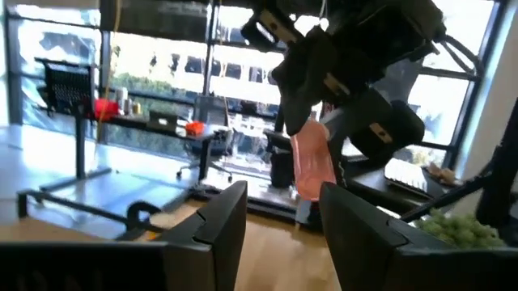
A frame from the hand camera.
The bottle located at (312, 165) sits 0.07 m from the gripper's fingertips.
